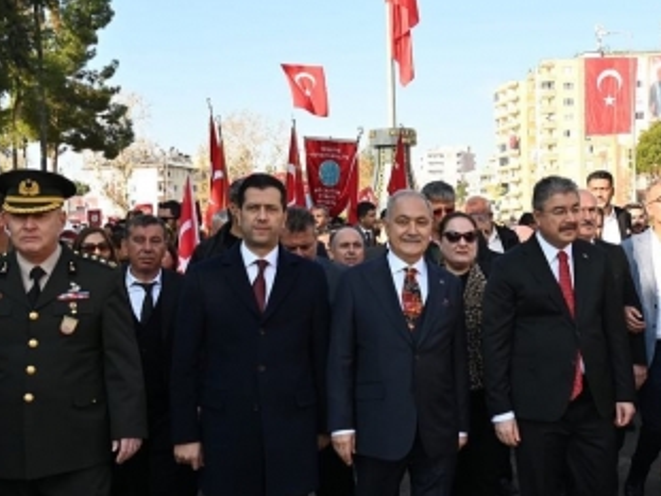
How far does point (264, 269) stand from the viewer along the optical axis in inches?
170

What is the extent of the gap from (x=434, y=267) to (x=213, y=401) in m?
1.26

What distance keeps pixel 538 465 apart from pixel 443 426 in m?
0.53

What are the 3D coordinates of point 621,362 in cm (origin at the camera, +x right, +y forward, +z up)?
(149, 429, -59)

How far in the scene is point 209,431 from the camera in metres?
4.22

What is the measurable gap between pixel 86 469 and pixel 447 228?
224 centimetres

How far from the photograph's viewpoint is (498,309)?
14.1 feet

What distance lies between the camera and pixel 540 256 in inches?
171

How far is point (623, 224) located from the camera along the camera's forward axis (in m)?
8.14

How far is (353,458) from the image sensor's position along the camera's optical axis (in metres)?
4.63

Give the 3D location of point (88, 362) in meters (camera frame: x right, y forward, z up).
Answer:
(-1.05, 3.95, -0.50)

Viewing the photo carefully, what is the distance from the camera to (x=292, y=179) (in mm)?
10280

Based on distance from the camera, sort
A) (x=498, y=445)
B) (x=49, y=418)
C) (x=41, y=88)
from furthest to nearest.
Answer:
(x=41, y=88) > (x=498, y=445) > (x=49, y=418)

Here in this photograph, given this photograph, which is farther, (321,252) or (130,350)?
(321,252)

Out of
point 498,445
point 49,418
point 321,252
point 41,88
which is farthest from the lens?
point 41,88

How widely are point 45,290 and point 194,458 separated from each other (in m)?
1.02

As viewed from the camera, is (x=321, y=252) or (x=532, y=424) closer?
(x=532, y=424)

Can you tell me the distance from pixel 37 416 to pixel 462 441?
6.36 ft

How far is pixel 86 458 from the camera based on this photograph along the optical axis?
3889mm

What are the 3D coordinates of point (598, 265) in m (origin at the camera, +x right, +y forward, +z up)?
(1.38, 4.34, -0.09)

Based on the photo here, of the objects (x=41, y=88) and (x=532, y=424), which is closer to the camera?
(x=532, y=424)

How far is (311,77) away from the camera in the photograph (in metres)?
13.2

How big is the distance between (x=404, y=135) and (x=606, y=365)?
654cm
